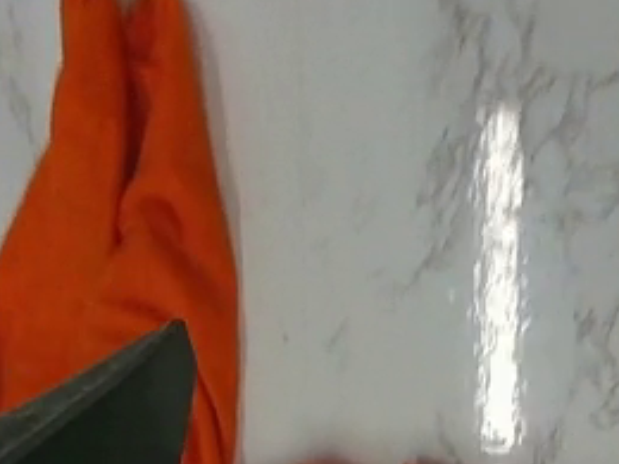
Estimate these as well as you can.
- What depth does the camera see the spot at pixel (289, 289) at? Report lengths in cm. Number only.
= 37.3
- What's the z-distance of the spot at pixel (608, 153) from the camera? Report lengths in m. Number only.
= 0.301
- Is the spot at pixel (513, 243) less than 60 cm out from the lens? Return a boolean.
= true
